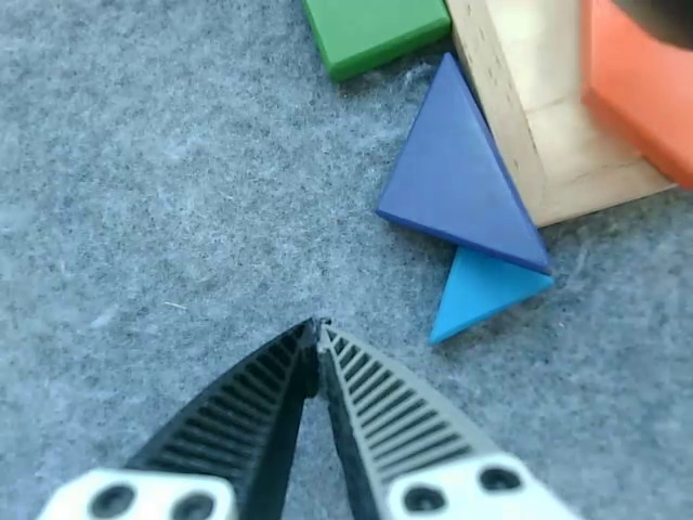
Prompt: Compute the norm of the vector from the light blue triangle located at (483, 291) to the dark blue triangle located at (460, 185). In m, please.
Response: 0.027 meters

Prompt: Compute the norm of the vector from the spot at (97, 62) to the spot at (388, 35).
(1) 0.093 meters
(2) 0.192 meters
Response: (1)

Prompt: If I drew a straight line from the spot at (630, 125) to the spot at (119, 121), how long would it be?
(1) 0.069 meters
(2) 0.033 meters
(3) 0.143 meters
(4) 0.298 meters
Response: (3)

